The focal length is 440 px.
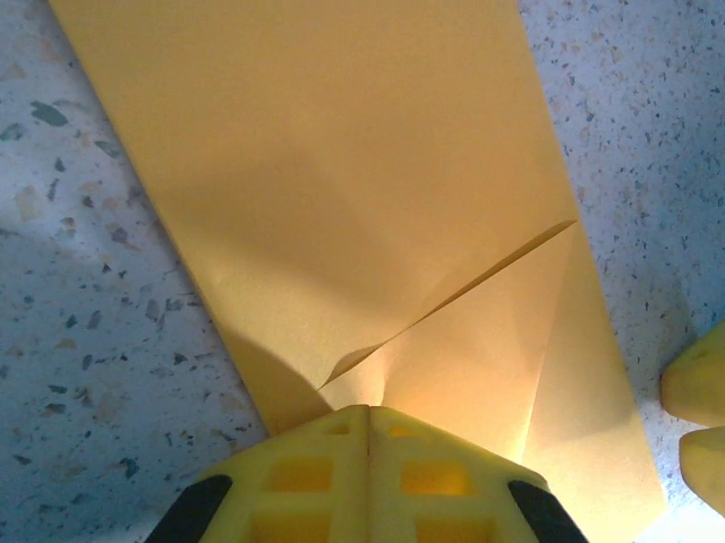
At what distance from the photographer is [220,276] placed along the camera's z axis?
0.08 m

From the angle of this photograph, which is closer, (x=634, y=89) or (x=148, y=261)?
(x=148, y=261)

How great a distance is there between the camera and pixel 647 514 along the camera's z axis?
0.454 ft

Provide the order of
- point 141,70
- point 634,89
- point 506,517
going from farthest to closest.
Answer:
point 634,89, point 141,70, point 506,517

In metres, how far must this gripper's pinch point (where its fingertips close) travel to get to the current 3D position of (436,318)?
0.03

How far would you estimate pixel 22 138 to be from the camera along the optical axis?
0.07 meters

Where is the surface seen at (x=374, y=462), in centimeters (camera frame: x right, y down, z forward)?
(0.2, 3.0, 6.8)

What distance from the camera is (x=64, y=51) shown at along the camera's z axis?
0.235 ft

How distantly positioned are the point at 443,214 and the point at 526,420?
59 millimetres

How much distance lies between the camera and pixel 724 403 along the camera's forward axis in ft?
0.43

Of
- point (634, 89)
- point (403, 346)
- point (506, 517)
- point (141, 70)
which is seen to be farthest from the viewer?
point (634, 89)

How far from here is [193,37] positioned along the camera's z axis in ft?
0.26

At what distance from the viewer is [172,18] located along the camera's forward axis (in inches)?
3.07

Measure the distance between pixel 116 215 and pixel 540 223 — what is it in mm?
99

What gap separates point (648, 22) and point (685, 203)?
0.06 meters

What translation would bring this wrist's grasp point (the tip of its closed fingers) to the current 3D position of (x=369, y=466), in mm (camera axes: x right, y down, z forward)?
(0, -4, -26)

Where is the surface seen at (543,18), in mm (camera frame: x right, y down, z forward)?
(48, -67, 116)

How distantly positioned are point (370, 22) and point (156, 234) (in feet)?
0.21

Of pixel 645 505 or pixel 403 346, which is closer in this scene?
pixel 403 346

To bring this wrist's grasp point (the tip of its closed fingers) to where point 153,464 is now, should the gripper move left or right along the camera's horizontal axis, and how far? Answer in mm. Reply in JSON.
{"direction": "left", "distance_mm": 39}

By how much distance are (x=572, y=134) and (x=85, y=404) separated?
13.0 centimetres

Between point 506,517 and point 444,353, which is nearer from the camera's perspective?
point 506,517

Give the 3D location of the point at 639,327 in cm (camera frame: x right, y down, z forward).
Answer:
(8.6, 1.8, 13.5)

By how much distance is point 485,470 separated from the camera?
6.6 cm

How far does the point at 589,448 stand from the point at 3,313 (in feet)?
0.47

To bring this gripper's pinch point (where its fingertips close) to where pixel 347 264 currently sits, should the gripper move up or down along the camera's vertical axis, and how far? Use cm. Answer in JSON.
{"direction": "up", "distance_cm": 3.6}

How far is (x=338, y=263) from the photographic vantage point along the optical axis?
92 mm
